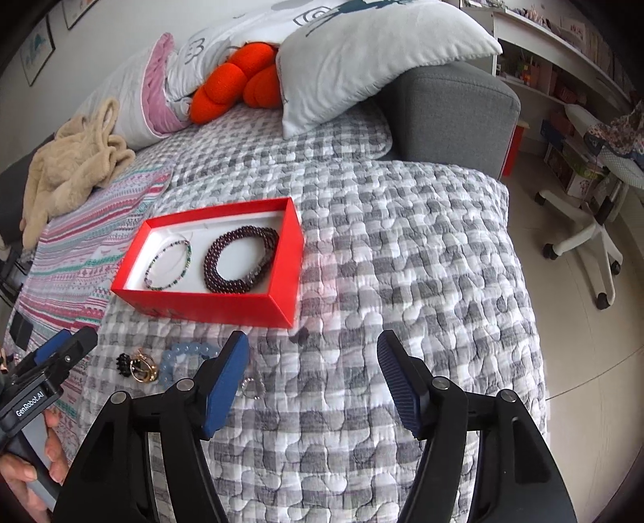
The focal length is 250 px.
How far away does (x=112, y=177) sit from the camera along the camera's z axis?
1.872 feet

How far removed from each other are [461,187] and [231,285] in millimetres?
280

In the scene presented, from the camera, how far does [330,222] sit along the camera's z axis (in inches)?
9.95

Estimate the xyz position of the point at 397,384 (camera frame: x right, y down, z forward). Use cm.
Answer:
(3.1, 4.2, 8.3)

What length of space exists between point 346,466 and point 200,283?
0.182 m

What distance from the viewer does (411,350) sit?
6.67 inches

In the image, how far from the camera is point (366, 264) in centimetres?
21.9

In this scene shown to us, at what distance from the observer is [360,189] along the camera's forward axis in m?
0.274

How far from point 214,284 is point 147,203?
39.0 centimetres

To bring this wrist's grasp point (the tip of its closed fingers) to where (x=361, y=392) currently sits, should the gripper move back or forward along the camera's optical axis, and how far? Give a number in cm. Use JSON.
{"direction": "forward", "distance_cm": 3.0}

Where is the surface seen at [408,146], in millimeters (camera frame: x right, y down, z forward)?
(141, -189, 319)

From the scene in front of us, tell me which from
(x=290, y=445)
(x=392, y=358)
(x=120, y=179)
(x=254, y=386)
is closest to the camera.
(x=392, y=358)

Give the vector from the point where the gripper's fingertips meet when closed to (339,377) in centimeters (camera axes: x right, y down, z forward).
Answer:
(1.7, 4.0, 3.8)

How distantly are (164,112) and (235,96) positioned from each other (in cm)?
28.3

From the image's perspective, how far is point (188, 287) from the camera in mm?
195

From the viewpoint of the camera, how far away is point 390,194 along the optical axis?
26.1 centimetres

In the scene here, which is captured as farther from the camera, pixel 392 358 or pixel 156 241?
pixel 156 241

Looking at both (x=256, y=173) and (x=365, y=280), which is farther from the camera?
(x=256, y=173)

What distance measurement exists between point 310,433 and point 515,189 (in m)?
1.207

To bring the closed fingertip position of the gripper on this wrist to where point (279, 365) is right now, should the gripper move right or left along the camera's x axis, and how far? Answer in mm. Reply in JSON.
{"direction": "left", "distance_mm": 29}

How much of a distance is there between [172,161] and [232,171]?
0.794 ft

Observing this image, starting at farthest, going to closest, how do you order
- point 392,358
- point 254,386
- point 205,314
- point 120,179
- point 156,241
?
point 120,179
point 156,241
point 205,314
point 254,386
point 392,358

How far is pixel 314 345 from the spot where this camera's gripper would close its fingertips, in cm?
6.0

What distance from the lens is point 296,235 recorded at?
214mm

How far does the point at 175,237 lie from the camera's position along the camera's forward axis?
0.234 m

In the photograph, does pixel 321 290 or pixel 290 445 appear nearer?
pixel 290 445

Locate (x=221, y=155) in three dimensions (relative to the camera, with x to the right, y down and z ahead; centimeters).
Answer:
(-18.3, -22.7, 42.2)
